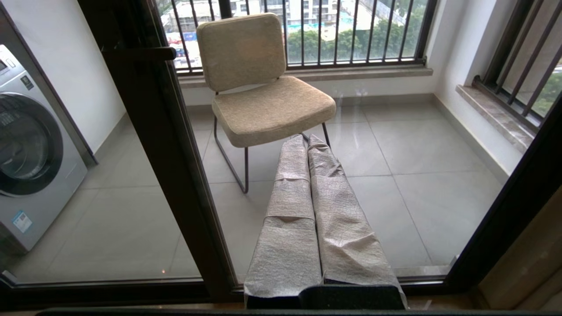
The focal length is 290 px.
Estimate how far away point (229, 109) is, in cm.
158.1
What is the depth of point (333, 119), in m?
2.110
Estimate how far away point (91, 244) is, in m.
1.446
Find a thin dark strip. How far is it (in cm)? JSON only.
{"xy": [518, 88], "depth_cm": 162.9}
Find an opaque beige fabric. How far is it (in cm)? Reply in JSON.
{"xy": [240, 41], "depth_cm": 167.1}
